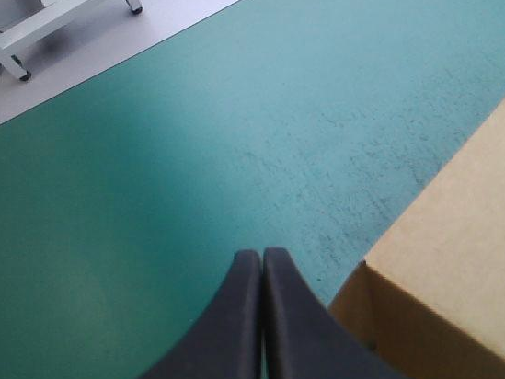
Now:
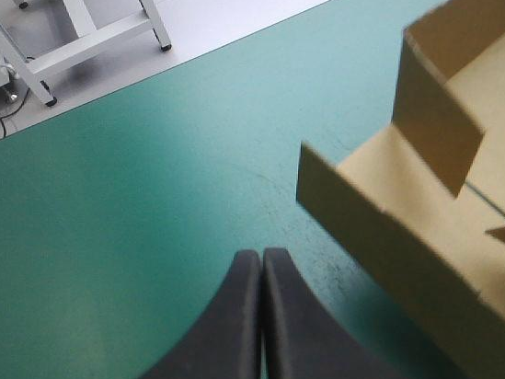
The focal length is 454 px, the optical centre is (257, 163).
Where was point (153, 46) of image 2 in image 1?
[123, 10]
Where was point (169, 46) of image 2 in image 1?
[140, 9]
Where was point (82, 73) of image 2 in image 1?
[53, 43]
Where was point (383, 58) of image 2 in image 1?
[361, 25]
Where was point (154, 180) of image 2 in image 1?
[145, 164]
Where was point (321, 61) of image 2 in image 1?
[300, 31]
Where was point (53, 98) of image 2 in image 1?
[27, 72]
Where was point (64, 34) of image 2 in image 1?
[28, 2]
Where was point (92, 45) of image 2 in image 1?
[60, 14]
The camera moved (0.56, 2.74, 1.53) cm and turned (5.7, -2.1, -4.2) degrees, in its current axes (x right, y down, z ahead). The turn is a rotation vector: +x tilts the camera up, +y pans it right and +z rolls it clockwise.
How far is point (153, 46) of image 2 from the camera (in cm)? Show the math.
Same point in image 1: (123, 10)
Lens distortion: small
With the camera's turn undone = (123, 10) rotated by (-5.7, 2.1, 4.2) degrees = (154, 52)
Disparity in y = 52 − 46 = 6 px, too small to triangulate
Depth ≈ 208.9 cm
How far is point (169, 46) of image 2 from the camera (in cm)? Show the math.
Same point in image 1: (140, 9)
Lens distortion: small
With the camera's turn undone = (140, 9) rotated by (-5.7, 2.1, 4.2) degrees = (170, 52)
Disparity in y = 52 − 46 = 6 px, too small to triangulate
Depth ≈ 204.9 cm
